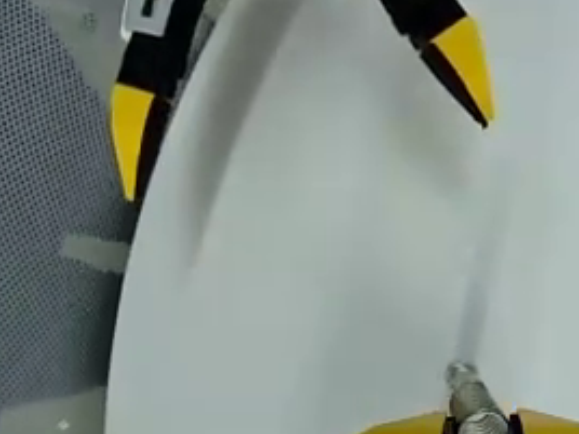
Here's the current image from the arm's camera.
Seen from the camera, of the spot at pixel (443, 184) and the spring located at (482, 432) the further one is the spot at pixel (443, 184).
